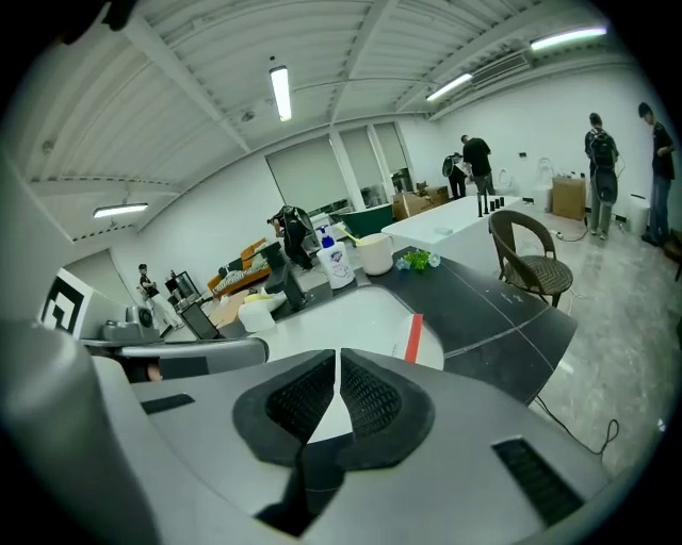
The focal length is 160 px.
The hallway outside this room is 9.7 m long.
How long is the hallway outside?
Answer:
9.7 m
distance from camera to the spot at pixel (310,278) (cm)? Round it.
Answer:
256 cm
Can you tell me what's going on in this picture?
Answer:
A gripper is held over a dark table with a white tray, a pump bottle and a mug on it, while several people stand around a large white room in the background.
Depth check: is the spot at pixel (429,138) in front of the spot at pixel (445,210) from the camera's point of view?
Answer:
Nope
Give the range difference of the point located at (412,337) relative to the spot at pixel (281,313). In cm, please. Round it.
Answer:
-20 cm
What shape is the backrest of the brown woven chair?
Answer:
Curved, like an arch
